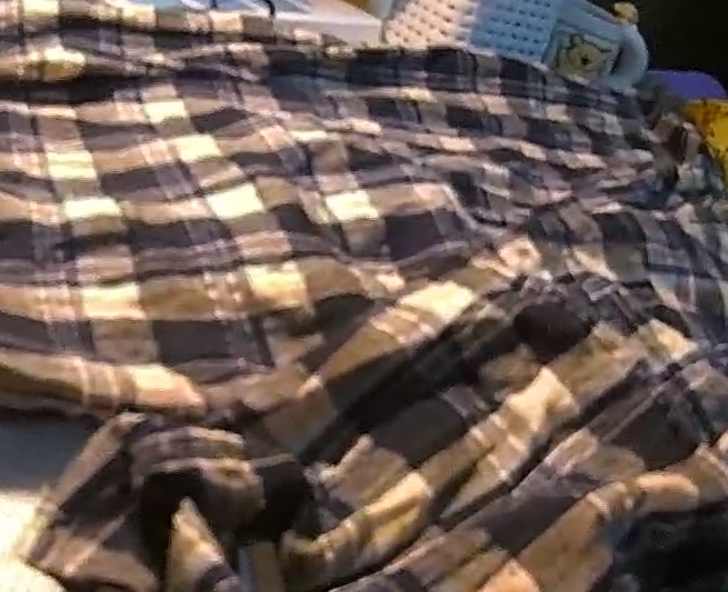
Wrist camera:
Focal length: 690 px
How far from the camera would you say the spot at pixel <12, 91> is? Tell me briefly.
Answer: The depth of the spot at pixel <12, 91> is 24.4 cm.
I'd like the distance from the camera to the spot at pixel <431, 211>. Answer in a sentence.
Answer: The picture puts the spot at pixel <431, 211> at a depth of 24.6 cm.
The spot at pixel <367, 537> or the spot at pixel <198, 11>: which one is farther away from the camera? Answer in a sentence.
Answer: Of the spot at pixel <367, 537> and the spot at pixel <198, 11>, the camera is farther from the spot at pixel <198, 11>.
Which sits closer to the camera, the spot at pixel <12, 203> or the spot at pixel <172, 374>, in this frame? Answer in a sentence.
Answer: Measured from the camera, the closer of the spot at pixel <12, 203> and the spot at pixel <172, 374> is the spot at pixel <172, 374>.
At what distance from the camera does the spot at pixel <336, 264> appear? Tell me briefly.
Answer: The depth of the spot at pixel <336, 264> is 20.5 cm.
